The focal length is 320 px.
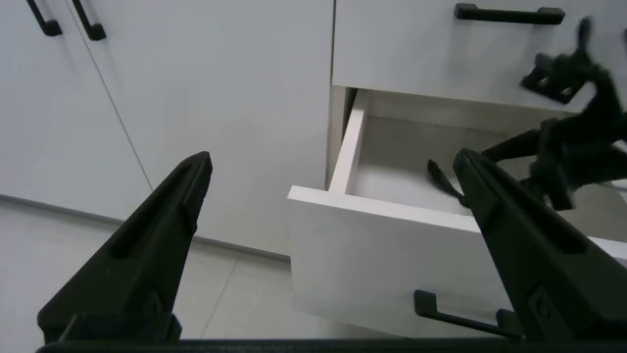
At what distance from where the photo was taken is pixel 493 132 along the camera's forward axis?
65.0 centimetres

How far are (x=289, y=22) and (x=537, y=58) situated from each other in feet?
0.957

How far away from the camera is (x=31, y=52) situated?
0.526m

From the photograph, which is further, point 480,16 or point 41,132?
point 41,132

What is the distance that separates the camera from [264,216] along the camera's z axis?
650 millimetres

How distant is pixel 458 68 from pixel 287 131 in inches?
10.01

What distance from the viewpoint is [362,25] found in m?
0.385

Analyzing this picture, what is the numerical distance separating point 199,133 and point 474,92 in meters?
0.426

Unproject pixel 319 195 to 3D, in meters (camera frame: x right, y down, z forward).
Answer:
(0.008, 0.012, 0.278)

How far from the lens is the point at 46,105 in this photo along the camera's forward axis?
0.597m

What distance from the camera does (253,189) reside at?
607mm

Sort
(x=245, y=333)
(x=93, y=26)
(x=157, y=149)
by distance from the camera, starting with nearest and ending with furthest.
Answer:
(x=93, y=26), (x=157, y=149), (x=245, y=333)

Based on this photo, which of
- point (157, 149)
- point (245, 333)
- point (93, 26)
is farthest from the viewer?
point (245, 333)

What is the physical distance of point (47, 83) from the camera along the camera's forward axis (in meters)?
0.562

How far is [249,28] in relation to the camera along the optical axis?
1.369 ft

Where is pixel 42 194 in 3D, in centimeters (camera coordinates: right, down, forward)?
(-67.1, 3.1, 80.1)

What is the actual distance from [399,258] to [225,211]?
17.79 inches

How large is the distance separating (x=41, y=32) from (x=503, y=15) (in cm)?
64.2

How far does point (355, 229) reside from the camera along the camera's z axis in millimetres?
283

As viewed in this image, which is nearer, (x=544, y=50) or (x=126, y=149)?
(x=544, y=50)

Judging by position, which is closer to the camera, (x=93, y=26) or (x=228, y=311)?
(x=93, y=26)

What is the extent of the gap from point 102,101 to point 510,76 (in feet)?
2.061

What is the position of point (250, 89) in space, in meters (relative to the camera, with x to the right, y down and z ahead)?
(-0.090, -0.136, 0.474)
